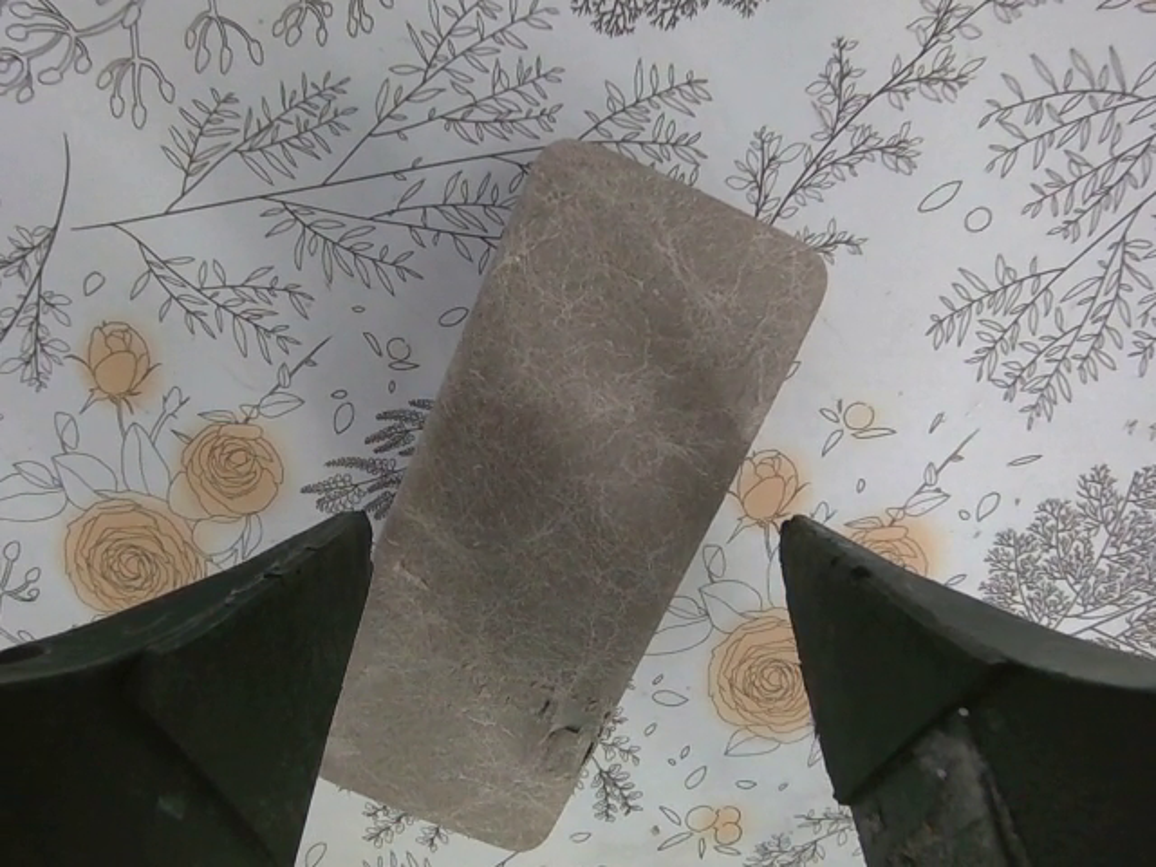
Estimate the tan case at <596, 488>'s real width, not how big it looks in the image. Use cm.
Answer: 6
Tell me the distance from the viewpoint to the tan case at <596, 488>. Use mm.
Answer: 152
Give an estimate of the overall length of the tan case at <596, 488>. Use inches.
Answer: 6
